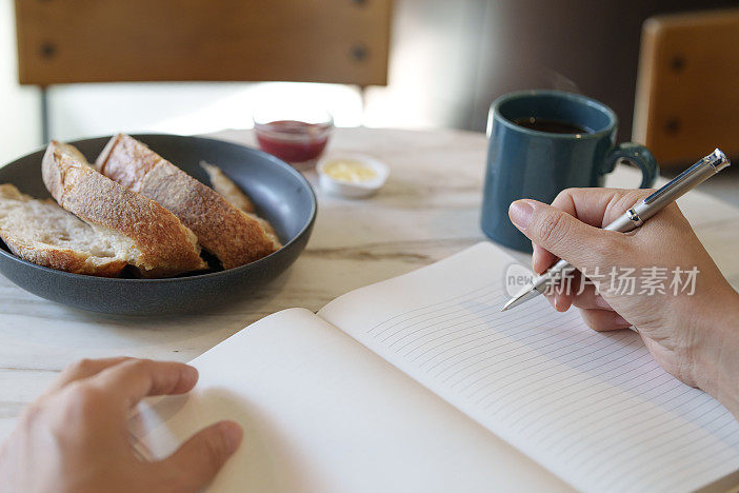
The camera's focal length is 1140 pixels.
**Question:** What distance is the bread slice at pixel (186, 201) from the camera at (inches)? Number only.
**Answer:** 24.8

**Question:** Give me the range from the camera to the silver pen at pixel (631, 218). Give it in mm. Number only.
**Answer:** 574

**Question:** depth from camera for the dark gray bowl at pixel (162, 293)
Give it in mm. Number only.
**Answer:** 580

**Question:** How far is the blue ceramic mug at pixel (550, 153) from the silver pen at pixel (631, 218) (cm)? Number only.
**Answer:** 10.1

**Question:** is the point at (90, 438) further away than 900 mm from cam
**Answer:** nope

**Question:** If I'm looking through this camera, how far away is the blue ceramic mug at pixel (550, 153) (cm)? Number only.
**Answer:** 66.3

